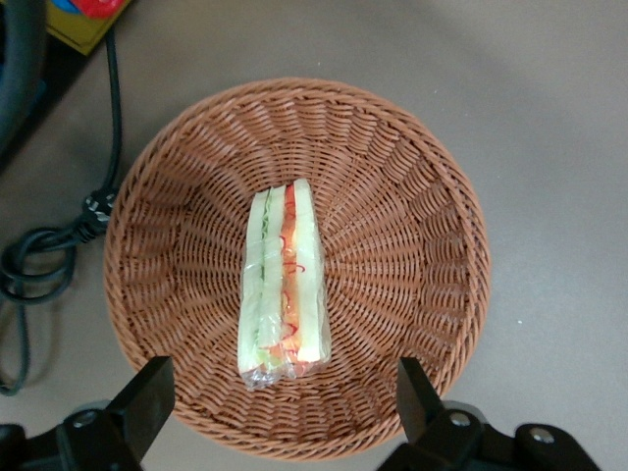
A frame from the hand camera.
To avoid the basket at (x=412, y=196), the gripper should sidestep left.
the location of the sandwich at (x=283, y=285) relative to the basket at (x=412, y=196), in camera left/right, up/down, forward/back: 10.0 cm left, 6.4 cm down and 7.0 cm back
